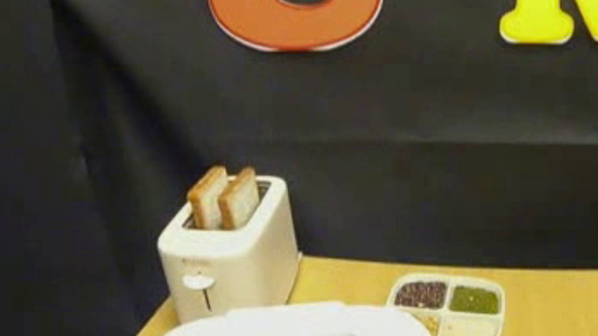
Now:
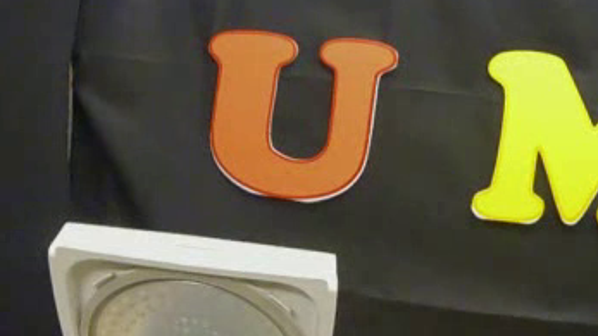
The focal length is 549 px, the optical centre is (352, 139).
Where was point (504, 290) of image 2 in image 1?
[543, 116]
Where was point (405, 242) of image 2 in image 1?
[434, 77]
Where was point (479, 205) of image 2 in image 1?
[507, 29]
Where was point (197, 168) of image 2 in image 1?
[198, 34]
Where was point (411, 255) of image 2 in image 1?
[441, 91]
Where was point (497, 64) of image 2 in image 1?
out of view
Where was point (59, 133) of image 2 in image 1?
[41, 30]
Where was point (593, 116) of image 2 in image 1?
out of view
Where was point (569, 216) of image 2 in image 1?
out of view
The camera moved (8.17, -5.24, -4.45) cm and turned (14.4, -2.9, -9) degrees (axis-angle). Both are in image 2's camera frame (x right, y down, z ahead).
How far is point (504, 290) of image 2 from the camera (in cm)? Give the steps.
Same point in image 1: (543, 116)
Lens distortion: too large to triangulate
Estimated depth ≈ 79.2 cm
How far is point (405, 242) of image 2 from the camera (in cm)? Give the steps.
Same point in image 1: (434, 77)
Lens distortion: too large to triangulate
Estimated depth ≈ 83.1 cm
